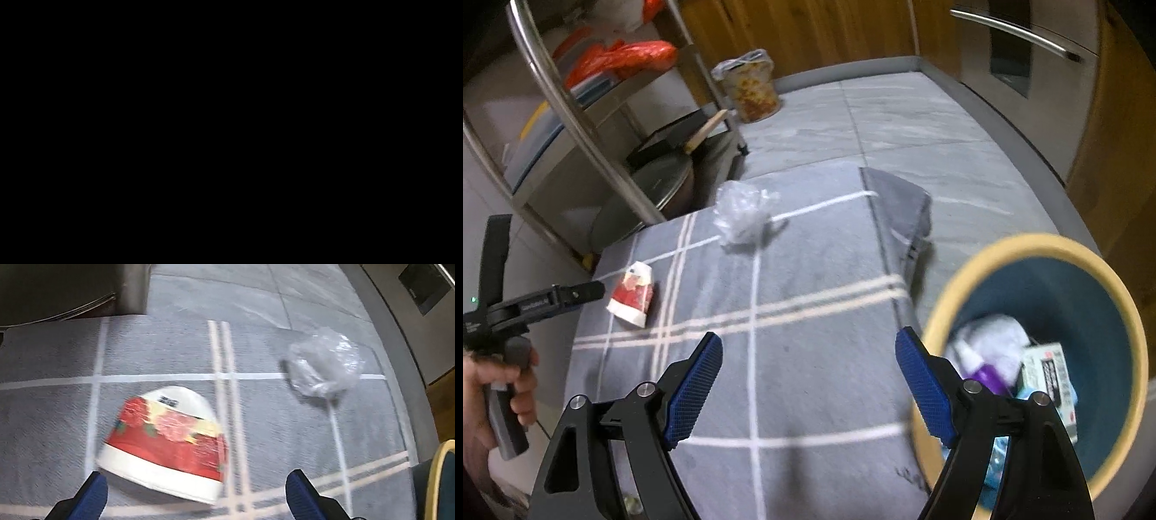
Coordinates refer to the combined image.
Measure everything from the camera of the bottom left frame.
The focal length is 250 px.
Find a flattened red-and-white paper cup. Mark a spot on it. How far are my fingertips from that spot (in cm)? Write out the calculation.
Where the fingertips would meet: pixel (193, 474), depth ≈ 13.1 cm
Flattened red-and-white paper cup: pixel (166, 449), depth ≈ 17.5 cm
Ahead = object depth - fingertip depth = 17.5 - 13.1 = 4.4 cm
Right of the fingertips ≈ -1.9 cm
Down from the fingertips ≈ -0.7 cm
Distance = √(ahead² + right² + down²) = √(4.4² + (-1.9)² + (-0.7)²) = 4.8 cm
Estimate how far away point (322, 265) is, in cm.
85.5
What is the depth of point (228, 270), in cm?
68.5
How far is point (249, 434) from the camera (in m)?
0.224
